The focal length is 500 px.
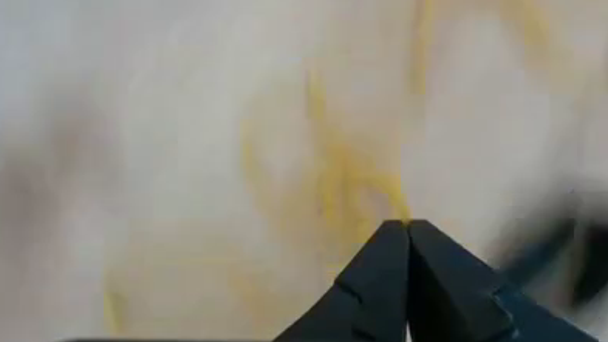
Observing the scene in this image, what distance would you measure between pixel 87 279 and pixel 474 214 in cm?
12.1

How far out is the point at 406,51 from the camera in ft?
0.561

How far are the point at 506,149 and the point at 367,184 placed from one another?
0.052m

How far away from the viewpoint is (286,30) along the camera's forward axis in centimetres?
16.9

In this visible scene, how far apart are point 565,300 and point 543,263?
15mm

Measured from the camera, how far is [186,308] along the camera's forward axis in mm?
153

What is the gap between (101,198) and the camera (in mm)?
156

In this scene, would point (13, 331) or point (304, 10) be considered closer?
point (13, 331)

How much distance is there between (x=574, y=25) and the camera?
178 mm

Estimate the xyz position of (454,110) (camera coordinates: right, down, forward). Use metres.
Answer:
(0.052, -0.021, 0.169)

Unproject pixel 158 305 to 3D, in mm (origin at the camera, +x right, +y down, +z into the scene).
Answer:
(-42, 39, 152)

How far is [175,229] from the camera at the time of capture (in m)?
0.156

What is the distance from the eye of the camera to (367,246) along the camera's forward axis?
9.0 centimetres

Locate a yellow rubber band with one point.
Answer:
(381, 200)

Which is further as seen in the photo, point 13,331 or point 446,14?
point 446,14

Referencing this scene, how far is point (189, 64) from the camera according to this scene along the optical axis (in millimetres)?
164

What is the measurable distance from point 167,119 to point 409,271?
4.12 inches

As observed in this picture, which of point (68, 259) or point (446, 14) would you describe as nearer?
point (68, 259)
